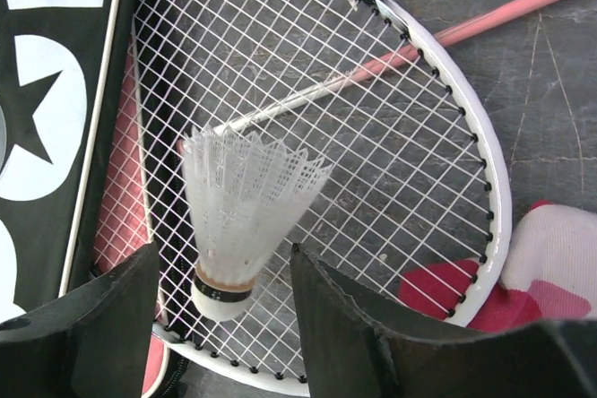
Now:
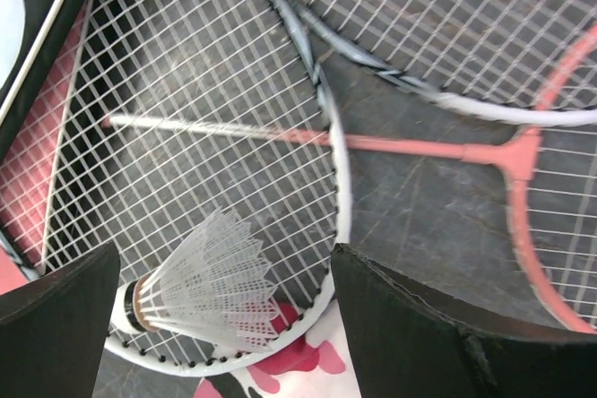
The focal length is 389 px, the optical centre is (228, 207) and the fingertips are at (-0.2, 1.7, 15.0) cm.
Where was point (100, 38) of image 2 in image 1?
[152, 71]
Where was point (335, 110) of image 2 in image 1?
[407, 14]
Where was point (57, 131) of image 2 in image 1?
[139, 172]
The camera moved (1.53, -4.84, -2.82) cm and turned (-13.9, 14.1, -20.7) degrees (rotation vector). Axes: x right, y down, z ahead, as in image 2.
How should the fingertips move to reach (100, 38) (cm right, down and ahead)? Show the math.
Same point in image 1: (152, 71)
Lens distortion: small
With the camera's turn undone = (152, 71) rotated by (13.9, -14.1, 20.7) degrees = (115, -104)
Disparity in y = -104 - 38 = -142 px
Pixels from centre = -104 - 207 = -311 px
Depth = (focal length × move down - pixels from centre × move ahead) / disparity = (389 × (-4.84) - (-311) × (-2.82)) / (-142) = (-1882.76 - 877.02) / (-142) = -2759.78 / (-142) = 19.4 cm
Right of the camera = (x - centre x) × depth / focal length = (100 - 228) × 19.4 / 389 = -6.4 cm
Down from the camera = (y - centre y) × depth / focal length = (38 - 207) × 19.4 / 389 = -8.4 cm
Offset = (right, down, depth) - fingertips = (-6.4, -8.4, 19.4) - (-0.2, 1.7, 15.0) = (-6.2, -10.1, 4.4) cm
Between the fingers? no
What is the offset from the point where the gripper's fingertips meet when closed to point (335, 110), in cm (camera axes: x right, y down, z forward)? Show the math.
Same point in image 1: (407, 14)
Lens distortion: small
With the camera's turn undone = (407, 14) rotated by (13.9, -14.1, 20.7) degrees = (392, -24)
Disparity in y = -24 - 110 = -134 px
Pixels from centre = -24 - 207 = -231 px
Depth = (focal length × move down - pixels from centre × move ahead) / disparity = (389 × (-4.84) - (-231) × (-2.82)) / (-134) = (-1882.76 - 651.42) / (-134) = -2534.18 / (-134) = 18.9 cm
Right of the camera = (x - centre x) × depth / focal length = (335 - 228) × 18.9 / 389 = 5.2 cm
Down from the camera = (y - centre y) × depth / focal length = (110 - 207) × 18.9 / 389 = -4.7 cm
Offset = (right, down, depth) - fingertips = (5.2, -4.7, 18.9) - (-0.2, 1.7, 15.0) = (5.4, -6.4, 3.9) cm
Between the fingers? no
